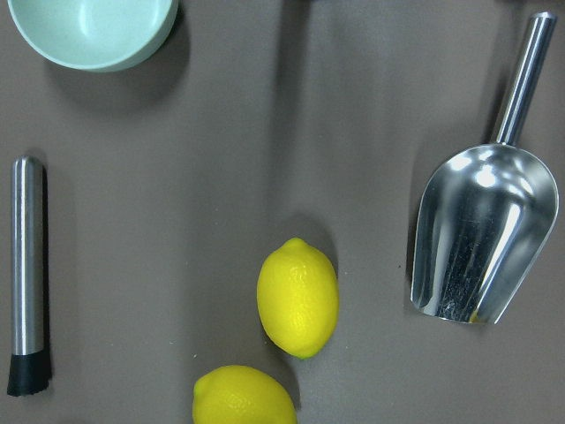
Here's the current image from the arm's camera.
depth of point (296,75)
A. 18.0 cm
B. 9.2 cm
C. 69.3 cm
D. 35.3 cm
D
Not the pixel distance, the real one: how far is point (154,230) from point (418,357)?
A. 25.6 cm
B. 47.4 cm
A
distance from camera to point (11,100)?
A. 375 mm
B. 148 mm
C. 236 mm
A
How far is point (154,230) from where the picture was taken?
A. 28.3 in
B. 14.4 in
B
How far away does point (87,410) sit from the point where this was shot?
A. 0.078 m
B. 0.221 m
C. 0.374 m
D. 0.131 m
C
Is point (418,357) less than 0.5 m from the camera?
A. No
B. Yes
B
